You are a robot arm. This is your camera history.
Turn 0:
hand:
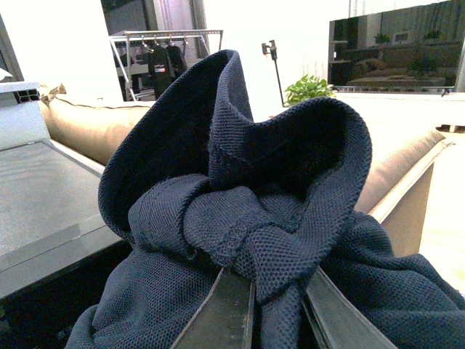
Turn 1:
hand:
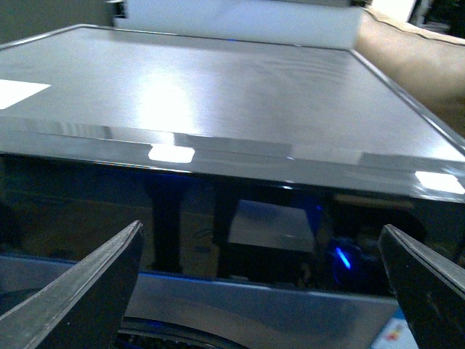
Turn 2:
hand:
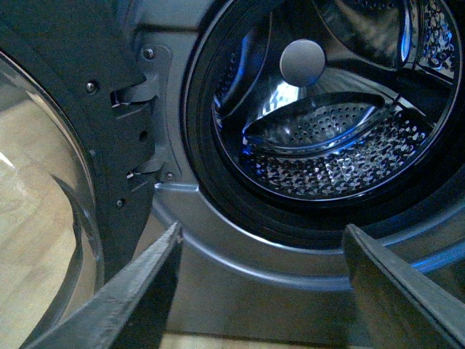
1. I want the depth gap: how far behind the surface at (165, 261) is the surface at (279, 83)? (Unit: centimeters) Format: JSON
{"estimate_cm": 67.7}
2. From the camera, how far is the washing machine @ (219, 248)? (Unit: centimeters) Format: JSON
{"estimate_cm": 42.1}
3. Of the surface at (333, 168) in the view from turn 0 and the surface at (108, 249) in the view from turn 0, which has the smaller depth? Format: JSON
{"estimate": "surface at (333, 168) in the view from turn 0"}
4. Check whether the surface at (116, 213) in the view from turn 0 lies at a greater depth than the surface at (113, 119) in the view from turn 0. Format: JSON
{"estimate": false}
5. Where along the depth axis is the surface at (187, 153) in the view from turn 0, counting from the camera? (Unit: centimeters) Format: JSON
{"estimate_cm": 12.0}
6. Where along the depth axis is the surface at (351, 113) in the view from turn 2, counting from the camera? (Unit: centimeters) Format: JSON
{"estimate_cm": 75.2}
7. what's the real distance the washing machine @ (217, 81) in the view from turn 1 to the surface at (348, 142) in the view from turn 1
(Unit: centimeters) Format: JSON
{"estimate_cm": 19.3}
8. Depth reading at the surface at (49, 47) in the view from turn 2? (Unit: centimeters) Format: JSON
{"estimate_cm": 18.5}
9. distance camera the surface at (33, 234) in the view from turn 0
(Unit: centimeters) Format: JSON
{"estimate_cm": 26.5}
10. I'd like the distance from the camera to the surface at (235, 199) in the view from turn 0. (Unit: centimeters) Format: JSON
{"estimate_cm": 8.0}
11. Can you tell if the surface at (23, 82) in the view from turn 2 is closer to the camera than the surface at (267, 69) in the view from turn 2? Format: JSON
{"estimate": true}
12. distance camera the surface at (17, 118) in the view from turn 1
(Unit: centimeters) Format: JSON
{"estimate_cm": 24.0}
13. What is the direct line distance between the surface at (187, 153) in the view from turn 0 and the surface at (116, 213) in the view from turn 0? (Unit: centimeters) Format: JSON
{"estimate_cm": 3.7}
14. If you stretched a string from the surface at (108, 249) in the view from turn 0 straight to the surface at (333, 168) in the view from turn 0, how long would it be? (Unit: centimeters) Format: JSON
{"estimate_cm": 20.6}
